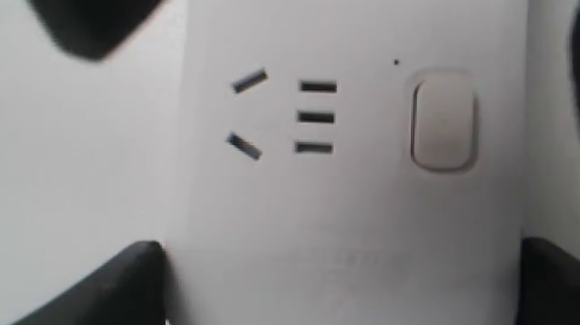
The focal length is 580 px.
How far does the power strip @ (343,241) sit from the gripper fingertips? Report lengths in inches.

0.7 in in a straight line.

